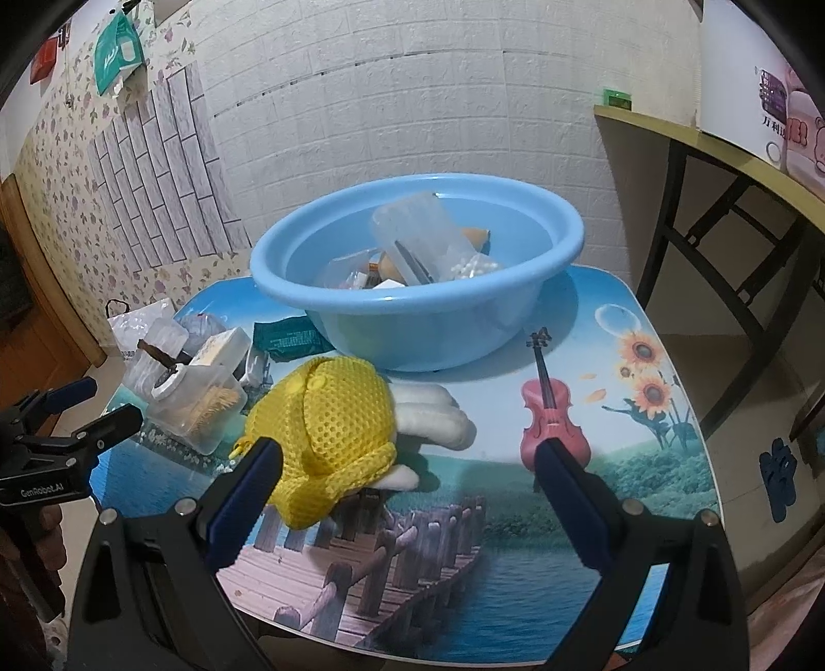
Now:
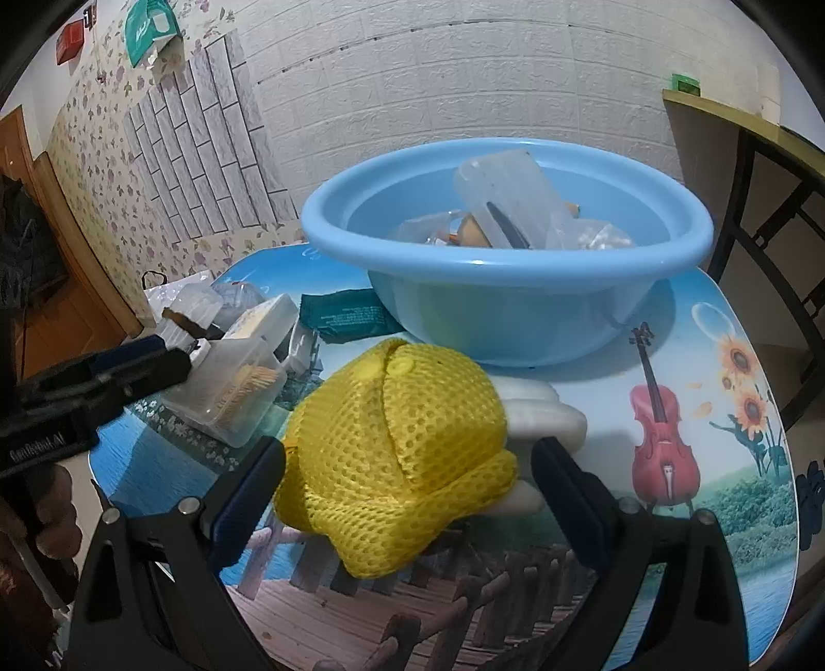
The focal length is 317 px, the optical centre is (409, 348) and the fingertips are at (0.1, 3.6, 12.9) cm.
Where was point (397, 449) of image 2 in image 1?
[312, 443]
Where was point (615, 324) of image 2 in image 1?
[504, 329]
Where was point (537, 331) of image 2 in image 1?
[433, 342]
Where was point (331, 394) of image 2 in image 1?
[271, 404]
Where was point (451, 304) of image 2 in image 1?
[365, 327]
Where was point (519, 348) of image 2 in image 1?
[420, 356]
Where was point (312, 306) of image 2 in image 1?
[262, 332]
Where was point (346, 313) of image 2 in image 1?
[290, 337]
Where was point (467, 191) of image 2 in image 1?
[379, 233]
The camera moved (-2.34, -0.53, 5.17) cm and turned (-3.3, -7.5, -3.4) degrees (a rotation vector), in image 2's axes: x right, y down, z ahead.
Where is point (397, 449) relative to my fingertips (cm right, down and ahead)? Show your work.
In image 1: (312, 443)
Lens distortion: small
Corrected for the turn = (312, 443) rotated by (3.3, 7.5, 3.4) degrees = (352, 416)
Disparity in x = 352 − 397 = -45 px
Pixels from centre = 352 − 409 = -57 px
Depth = (focal length × move right − pixels from centre × move ahead) / disparity = (317 × (-2.34) − (-57) × 5.17) / (-45) = (-741.78 − (-294.69)) / (-45) = -447.09 / (-45) = 9.9 cm
Right of the camera = (x − centre x) × depth / focal length = (397 − 409) × 9.9 / 317 = -0.4 cm
Down from the camera = (y − centre y) × depth / focal length = (449 − 348) × 9.9 / 317 = 3.2 cm
Offset = (right, down, depth) − fingertips = (-0.4, 3.2, 9.9) − (0.1, 3.6, 12.9) = (-0.5, -0.4, -3.0) cm
Between the fingers? maybe
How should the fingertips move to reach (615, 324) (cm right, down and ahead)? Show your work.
In image 1: (504, 329)
Lens distortion: too large to triangulate
Depth ≈ 14.2 cm
Right of the camera ≈ 10.9 cm
Down from the camera ≈ -1.2 cm
Offset = (right, down, depth) − fingertips = (10.9, -1.2, 14.2) − (0.1, 3.6, 12.9) = (10.8, -4.8, 1.3) cm
Between the fingers? no
